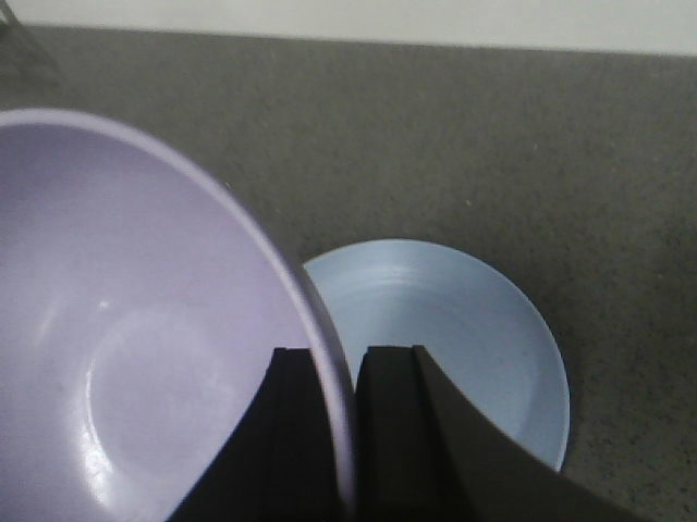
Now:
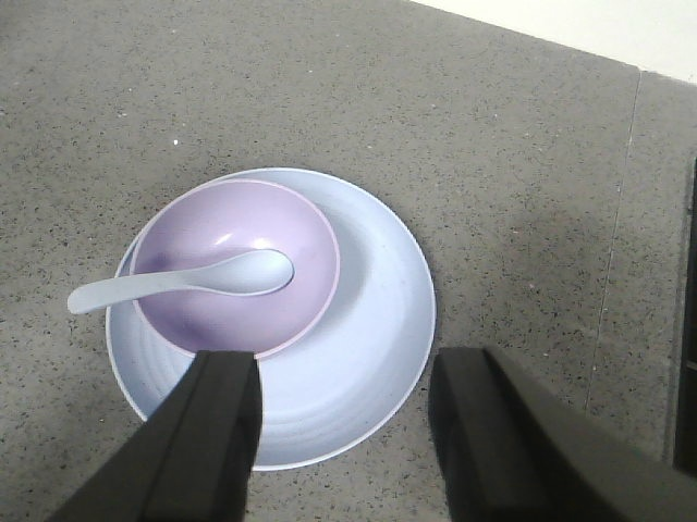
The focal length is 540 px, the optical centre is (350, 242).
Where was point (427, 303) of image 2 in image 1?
[557, 381]
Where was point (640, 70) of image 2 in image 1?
out of view
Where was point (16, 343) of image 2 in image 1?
hidden
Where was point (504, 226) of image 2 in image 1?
[643, 274]
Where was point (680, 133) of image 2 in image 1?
out of view
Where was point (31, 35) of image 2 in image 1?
hidden
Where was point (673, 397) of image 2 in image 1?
out of view
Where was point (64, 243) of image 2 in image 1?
hidden
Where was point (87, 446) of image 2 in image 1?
out of view
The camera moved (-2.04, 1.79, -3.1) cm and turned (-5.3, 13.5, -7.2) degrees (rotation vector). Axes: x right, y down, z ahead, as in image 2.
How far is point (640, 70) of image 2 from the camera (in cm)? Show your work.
Match in image 1: out of view, so can't triangulate
Depth ≈ 56.0 cm
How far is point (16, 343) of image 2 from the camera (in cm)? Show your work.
Match in image 1: hidden, so can't triangulate
Depth ≈ 37.3 cm
